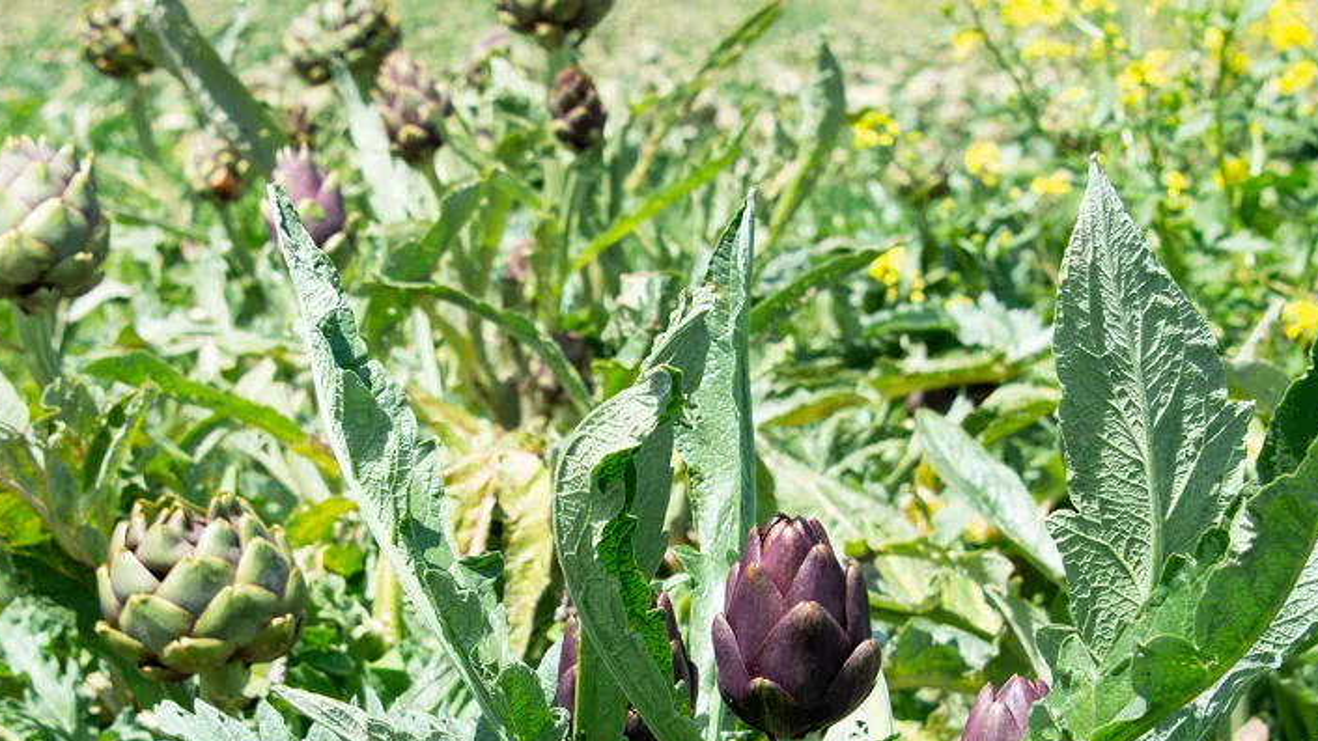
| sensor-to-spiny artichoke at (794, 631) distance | 98.7 centimetres |
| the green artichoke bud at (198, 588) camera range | 124.3 centimetres |
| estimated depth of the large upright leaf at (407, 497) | 104.6 centimetres |
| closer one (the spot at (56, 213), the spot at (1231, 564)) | the spot at (1231, 564) |
